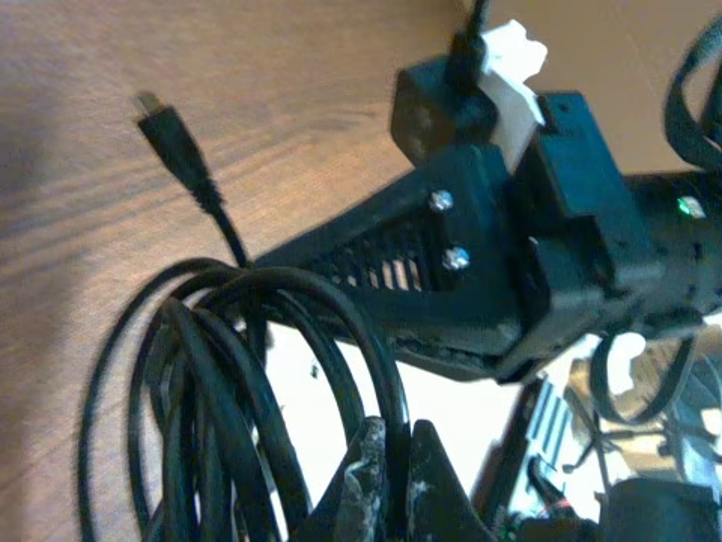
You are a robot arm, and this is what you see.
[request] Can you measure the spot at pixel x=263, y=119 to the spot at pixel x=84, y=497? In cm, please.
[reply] 25.2 centimeters
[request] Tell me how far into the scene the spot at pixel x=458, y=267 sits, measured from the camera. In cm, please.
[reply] 14.1 centimeters
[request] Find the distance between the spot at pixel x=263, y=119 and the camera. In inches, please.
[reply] 14.1 inches
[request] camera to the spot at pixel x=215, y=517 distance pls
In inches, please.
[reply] 4.2 inches
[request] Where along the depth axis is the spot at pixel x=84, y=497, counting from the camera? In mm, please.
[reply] 214 millimeters
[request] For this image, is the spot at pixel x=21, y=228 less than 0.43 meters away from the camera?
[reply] yep
